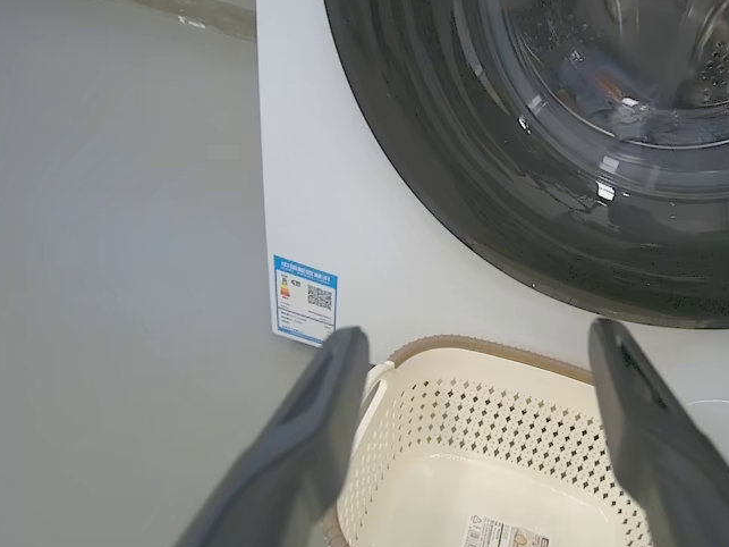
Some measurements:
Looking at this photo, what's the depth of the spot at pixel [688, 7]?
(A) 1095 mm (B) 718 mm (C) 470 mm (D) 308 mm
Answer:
D
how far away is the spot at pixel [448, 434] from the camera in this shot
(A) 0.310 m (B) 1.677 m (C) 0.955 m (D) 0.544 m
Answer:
D
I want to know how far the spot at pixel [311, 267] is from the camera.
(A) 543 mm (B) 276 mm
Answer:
A
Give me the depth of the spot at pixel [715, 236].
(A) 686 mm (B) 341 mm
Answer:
B
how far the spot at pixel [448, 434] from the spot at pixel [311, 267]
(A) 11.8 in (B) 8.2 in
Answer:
B
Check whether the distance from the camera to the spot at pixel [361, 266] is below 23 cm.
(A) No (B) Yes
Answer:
A
